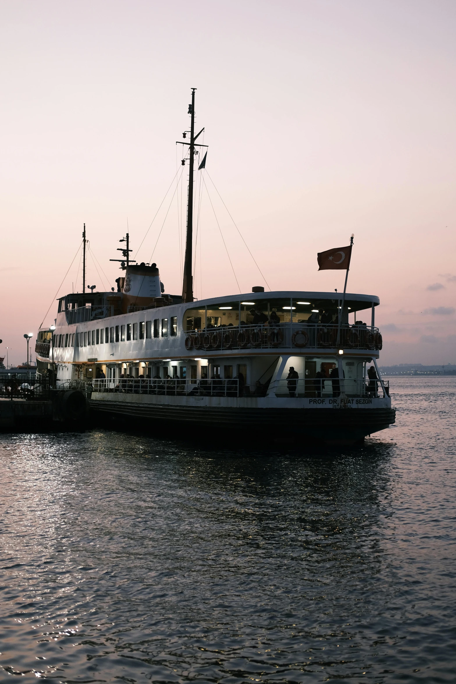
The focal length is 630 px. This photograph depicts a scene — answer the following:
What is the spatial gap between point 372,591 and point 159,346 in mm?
25883

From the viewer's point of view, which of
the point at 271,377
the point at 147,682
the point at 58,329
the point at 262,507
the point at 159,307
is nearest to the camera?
the point at 147,682

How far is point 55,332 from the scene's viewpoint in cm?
5644

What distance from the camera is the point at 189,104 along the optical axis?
135ft

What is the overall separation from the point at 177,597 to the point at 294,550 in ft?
12.1

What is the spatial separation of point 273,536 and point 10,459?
16.4m

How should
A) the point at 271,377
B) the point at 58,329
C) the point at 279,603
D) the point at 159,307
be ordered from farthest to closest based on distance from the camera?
1. the point at 58,329
2. the point at 159,307
3. the point at 271,377
4. the point at 279,603

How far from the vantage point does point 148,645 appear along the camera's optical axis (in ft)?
30.2

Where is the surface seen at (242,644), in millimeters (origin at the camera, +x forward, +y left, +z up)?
(9219, -209, -4440)

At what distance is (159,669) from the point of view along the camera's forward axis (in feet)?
27.9

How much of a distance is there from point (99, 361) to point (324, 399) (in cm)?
2251

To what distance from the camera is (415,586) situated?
11680mm

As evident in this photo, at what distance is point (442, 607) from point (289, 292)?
1852 cm

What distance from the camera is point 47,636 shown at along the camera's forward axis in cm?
941

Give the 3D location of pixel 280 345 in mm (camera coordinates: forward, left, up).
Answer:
(28312, -2350, -138)

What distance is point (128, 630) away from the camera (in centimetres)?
963

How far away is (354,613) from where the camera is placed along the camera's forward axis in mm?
10406

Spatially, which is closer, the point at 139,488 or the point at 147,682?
the point at 147,682

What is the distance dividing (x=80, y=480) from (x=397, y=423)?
1619 inches

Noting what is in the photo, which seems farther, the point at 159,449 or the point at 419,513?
the point at 159,449

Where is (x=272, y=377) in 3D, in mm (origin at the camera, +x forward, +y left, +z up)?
(28750, -2053, -1633)

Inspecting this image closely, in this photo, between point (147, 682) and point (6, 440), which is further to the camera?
point (6, 440)

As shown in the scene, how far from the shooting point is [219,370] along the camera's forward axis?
32.3 metres
